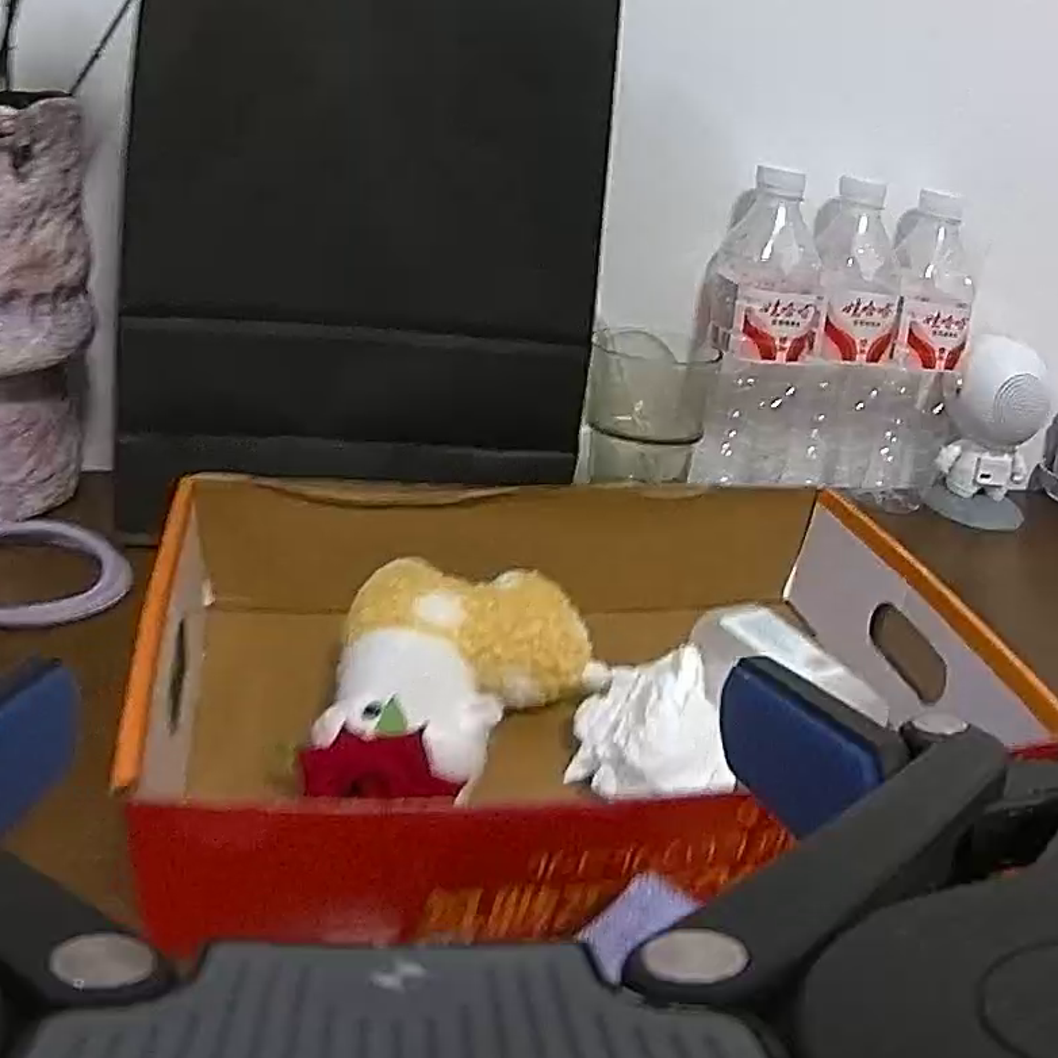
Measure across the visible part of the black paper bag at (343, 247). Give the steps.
Actual size ~ 24.7 cm
Edges: (122, 233), (597, 264)
Apparent size = sqrt((597 - 122)**2 + (264 - 233)**2) = 476 px
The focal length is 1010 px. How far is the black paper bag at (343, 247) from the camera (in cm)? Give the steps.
Depth = focal length * actual size / apparent size = 1010 * 24.7 / 476 = 52.4 cm
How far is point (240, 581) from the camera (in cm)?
48.4
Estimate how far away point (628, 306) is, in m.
0.656
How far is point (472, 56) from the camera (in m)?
0.494
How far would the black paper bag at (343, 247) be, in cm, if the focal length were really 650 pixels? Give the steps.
Depth = focal length * actual size / apparent size = 650 * 24.7 / 476 = 33.7 cm
